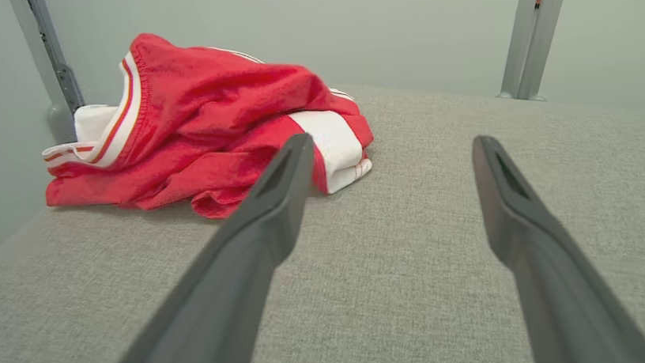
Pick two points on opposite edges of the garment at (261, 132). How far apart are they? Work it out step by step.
Real span ≈ 25.6 cm
Edges: (73, 118), (373, 141)
Span in pixels = √((373 - 73)² + (141 - 118)²) = 301 px
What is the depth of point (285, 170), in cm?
9.2
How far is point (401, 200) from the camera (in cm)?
29.6
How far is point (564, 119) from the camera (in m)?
0.425
